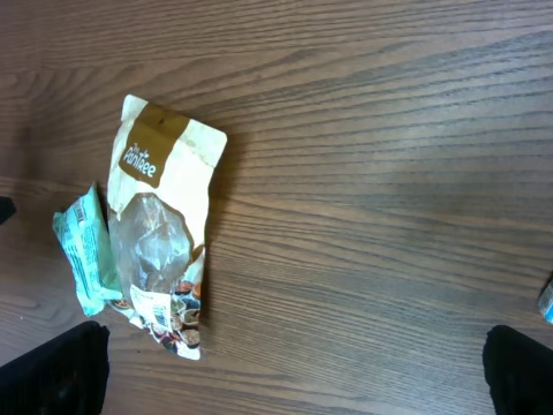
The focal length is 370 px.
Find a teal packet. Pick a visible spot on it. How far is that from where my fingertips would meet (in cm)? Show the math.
Where the fingertips would meet: pixel (304, 343), depth: about 9.5 cm
Teal packet: pixel (80, 228), depth: about 38.8 cm
Ahead = object depth - fingertip depth = 38.8 - 9.5 = 29.3 cm
Right of the fingertips: about -23.5 cm
Down from the fingertips: about -1.1 cm
Straight-line distance = sqrt(ahead^2 + right^2 + down^2) = sqrt(29.3^2 + (-23.5)^2 + (-1.1)^2) = 37.6 cm
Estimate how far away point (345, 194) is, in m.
0.29
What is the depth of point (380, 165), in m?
0.28
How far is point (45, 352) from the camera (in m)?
0.07
